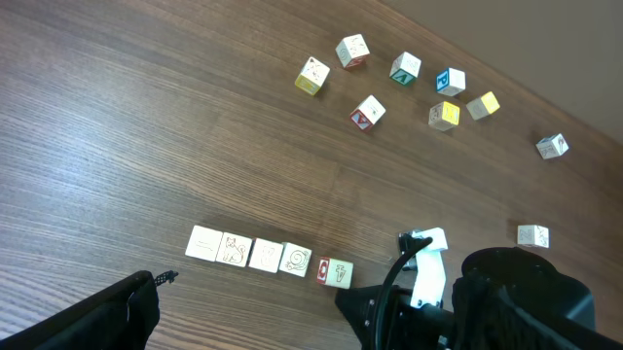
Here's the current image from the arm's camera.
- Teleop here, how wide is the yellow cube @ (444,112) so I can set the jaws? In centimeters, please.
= 4.3
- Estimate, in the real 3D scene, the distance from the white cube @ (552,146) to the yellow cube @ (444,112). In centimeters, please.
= 23.2
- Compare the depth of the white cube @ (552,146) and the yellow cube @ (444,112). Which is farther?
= white cube
